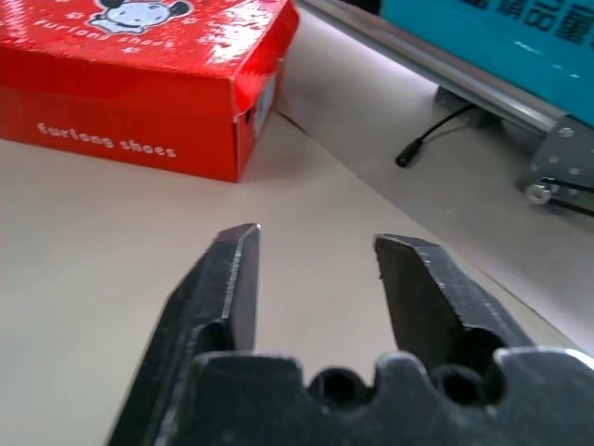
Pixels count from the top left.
Depth to the shoebox at (140,65), please. Tell me briefly.

The shoebox at (140,65) is at a depth of 211 millimeters.

Could you figure out which of the point at (423,53) and the point at (501,269) is farther away? Use a full sentence.

Of the pair the point at (423,53) and the point at (501,269), the one farther out is the point at (423,53).

Find the distance between the point at (93,34) and the camera. Use a full sentence.

The point at (93,34) appears at a camera distance of 232 millimeters.

What distance separates the point at (216,16) from the camera? Use a full sentence.

Along the camera's viewing axis, the point at (216,16) is 259 millimeters out.

